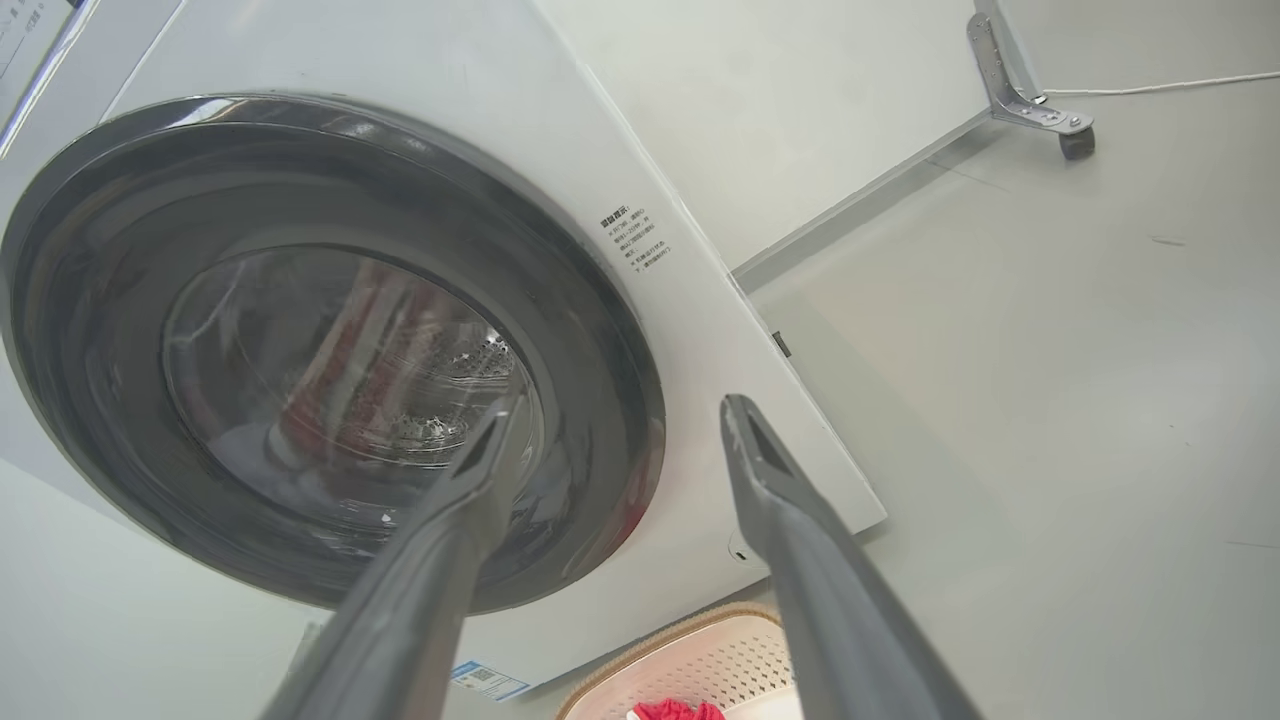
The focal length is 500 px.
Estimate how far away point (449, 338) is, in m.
0.434
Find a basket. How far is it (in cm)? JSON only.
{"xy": [713, 661], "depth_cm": 50.7}
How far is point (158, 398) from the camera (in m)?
0.391
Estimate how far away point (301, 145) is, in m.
0.283
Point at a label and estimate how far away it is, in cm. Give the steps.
Location: (628, 226)
Edge pixels: (616, 209), (655, 262)
Apparent size = sqrt((655 - 616)^2 + (262 - 209)^2) = 66 px
True size ≈ 4.6 cm
Distance = focal length * true size / apparent size = 500 * 4.6 / 66 = 34.8 cm
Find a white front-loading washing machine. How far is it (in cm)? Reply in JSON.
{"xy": [353, 228], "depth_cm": 32.2}
